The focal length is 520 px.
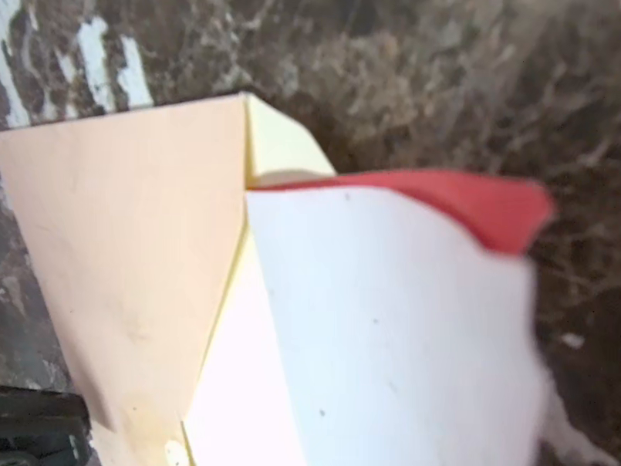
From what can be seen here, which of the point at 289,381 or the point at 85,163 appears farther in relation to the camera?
the point at 85,163

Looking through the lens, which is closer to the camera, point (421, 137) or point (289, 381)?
point (421, 137)

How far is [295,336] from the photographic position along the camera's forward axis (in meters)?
0.100

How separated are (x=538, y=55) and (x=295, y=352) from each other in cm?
6.5

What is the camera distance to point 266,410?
0.376ft

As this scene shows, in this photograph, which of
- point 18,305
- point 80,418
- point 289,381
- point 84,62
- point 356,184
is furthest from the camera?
point 18,305

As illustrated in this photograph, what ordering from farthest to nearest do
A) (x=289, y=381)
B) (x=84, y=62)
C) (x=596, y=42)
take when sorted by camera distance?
1. (x=84, y=62)
2. (x=289, y=381)
3. (x=596, y=42)

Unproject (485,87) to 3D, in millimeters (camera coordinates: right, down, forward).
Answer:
(23, -18, 68)

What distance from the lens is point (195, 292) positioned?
123mm

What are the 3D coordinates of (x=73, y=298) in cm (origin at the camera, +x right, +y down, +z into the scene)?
(-6.6, 1.9, 16.8)

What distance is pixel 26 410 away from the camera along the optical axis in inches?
7.03

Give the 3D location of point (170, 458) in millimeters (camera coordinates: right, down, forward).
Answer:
(-38, 61, 154)

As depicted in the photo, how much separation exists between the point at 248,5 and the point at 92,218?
76 millimetres

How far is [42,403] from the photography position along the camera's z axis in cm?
18.1

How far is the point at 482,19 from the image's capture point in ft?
0.217

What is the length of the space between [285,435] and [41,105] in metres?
0.099

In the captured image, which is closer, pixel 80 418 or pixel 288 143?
pixel 288 143

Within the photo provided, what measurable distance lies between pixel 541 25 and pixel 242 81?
0.054 metres

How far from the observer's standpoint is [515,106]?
0.213ft

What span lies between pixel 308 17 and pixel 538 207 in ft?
0.148

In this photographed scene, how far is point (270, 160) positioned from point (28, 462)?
4.87 inches

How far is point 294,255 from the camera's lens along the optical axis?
0.095m

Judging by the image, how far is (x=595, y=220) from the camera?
0.197 feet
